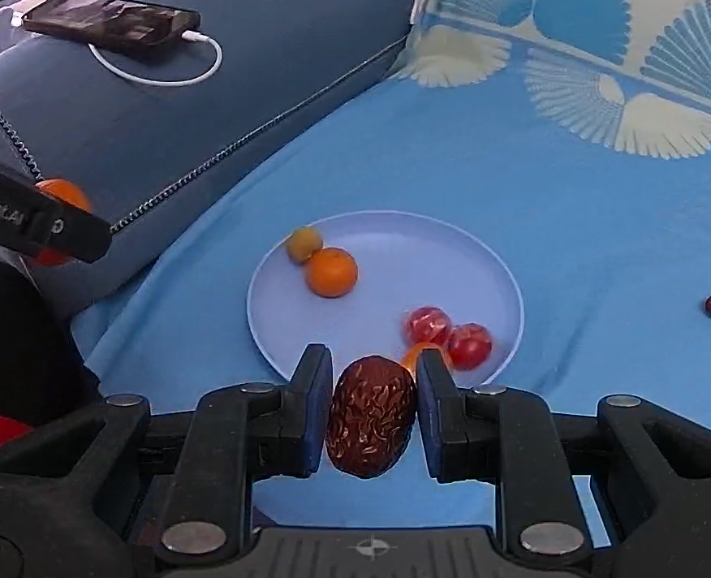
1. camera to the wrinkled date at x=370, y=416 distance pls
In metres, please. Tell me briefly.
The camera is 0.126 metres from the wrinkled date at x=370, y=416.
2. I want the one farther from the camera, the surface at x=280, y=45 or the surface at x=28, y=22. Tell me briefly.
That would be the surface at x=280, y=45.
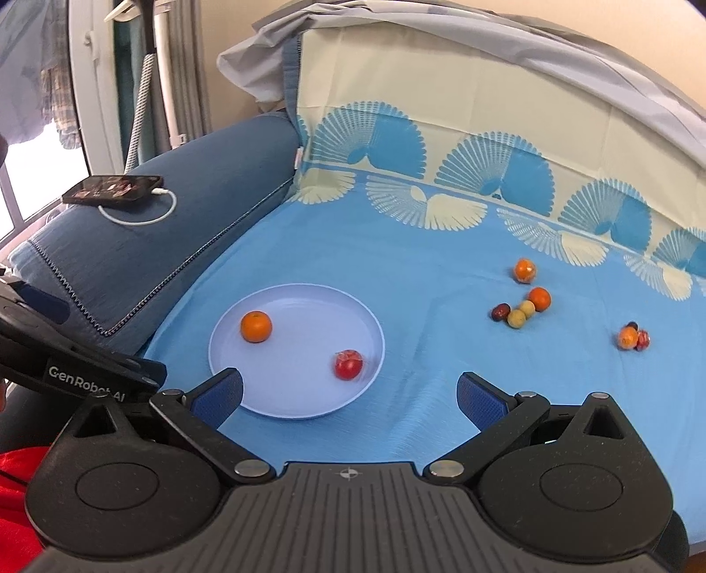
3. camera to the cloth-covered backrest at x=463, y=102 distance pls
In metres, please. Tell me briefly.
The camera is 0.577 metres from the cloth-covered backrest at x=463, y=102.
